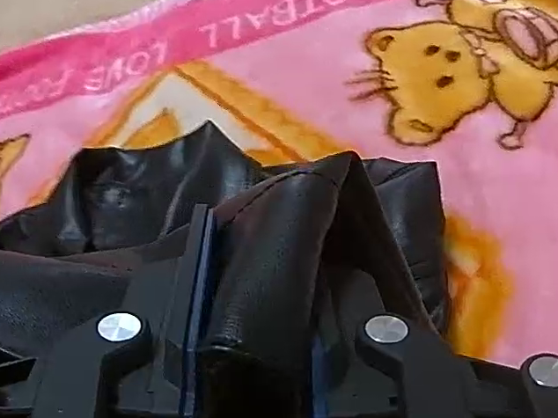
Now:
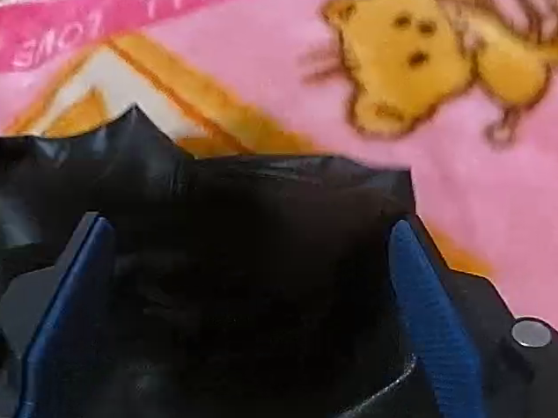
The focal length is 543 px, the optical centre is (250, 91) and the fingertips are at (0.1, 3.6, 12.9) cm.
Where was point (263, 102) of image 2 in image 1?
[316, 119]
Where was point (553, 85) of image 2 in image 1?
[554, 100]
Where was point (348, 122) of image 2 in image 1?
[388, 133]
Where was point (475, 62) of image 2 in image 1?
[491, 83]
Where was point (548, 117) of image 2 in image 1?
[549, 125]
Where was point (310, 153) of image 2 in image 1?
[359, 157]
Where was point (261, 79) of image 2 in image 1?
[314, 99]
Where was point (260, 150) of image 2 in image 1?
[314, 158]
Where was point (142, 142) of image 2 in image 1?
[218, 151]
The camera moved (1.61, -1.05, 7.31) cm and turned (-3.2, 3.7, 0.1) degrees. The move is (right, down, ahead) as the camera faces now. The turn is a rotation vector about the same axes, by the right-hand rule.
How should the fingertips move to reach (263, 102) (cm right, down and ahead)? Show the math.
In image 1: (316, 119)
Lens distortion: small
With the camera's turn undone = (316, 119) rotated by (3.2, -3.7, -0.1) degrees = (281, 88)
Parallax in x = 281 - 263 = 18 px
Pixels from centre = 281 - 250 = 31 px
Depth = (focal length * move right - pixels from centre * move ahead) / parallax = (543 * 1.61 - 31 * 7.31) / 18 = (874.23 - 226.61) / 18 = 647.62 / 18 = 36.0 cm
Right of the camera = (x - centre x) * depth / focal length = (263 - 250) * 36.0 / 543 = 0.9 cm
Down from the camera = (y - centre y) * depth / focal length = (102 - 91) * 36.0 / 543 = 0.7 cm
Offset = (right, down, depth) - fingertips = (0.9, 0.7, 36.0) - (0.1, 3.6, 12.9) = (0.8, -2.9, 23.1) cm
Would the fingertips close on that exact spot? no
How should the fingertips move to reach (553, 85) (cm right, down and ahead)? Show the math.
In image 1: (554, 100)
Lens distortion: too large to triangulate
Depth: about 27.6 cm
Right of the camera: about 17.3 cm
Down from the camera: about -0.3 cm
Offset = (right, down, depth) - fingertips = (17.3, -0.3, 27.6) - (0.1, 3.6, 12.9) = (17.2, -3.9, 14.7) cm
Would the fingertips close on that exact spot? no
